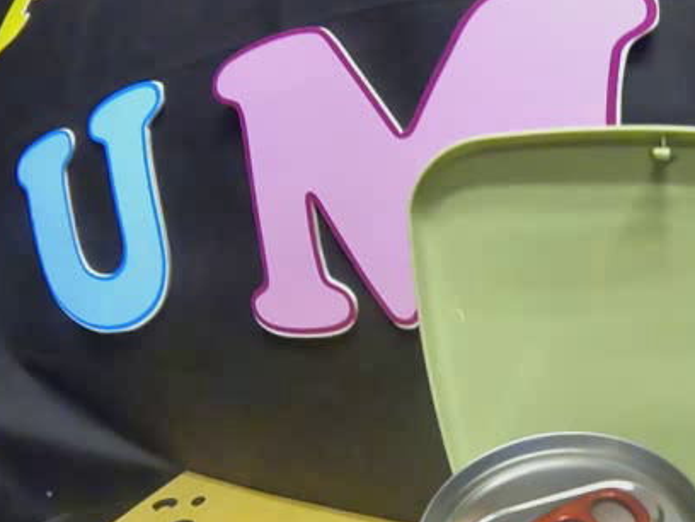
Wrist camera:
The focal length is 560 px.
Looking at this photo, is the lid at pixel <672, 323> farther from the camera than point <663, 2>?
No
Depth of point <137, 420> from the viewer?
Approximately 82.3 cm.
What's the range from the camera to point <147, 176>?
57.2 cm, roughly.
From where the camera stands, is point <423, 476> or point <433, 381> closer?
Point <433, 381>, it seems.
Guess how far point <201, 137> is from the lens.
52.0 cm.
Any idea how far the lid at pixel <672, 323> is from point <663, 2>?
It comes to 24.9 cm.
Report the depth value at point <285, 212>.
About 48.4 cm.
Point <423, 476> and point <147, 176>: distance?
Roughly 48.3 cm in a straight line.
